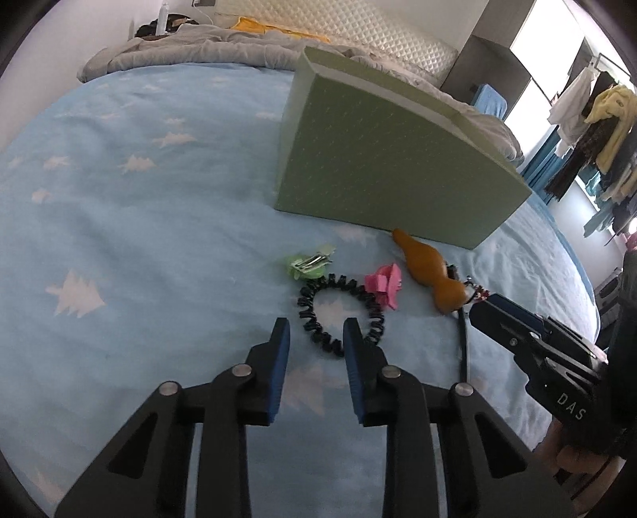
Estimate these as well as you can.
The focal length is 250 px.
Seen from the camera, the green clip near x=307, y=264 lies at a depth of 14.6 cm.
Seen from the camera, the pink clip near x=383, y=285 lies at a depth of 14.8 cm.
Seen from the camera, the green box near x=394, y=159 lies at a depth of 14.7 cm.
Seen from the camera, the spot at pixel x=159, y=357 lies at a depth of 9.6 cm.
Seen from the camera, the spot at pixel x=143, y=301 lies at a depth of 10.8 cm.
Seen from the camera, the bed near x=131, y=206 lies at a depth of 13.9 cm.
